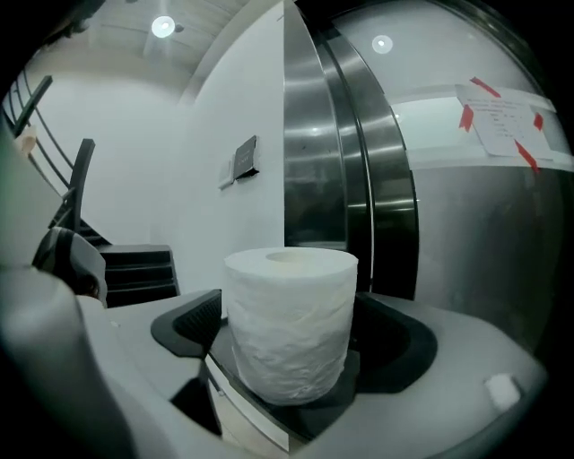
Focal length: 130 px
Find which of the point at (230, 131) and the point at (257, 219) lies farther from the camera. point at (230, 131)
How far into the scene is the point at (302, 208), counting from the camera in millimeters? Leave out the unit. 149
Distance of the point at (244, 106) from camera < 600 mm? Yep
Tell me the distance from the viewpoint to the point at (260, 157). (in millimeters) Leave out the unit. 275
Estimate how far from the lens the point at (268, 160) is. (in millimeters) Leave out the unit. 259
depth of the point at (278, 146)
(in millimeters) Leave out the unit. 241
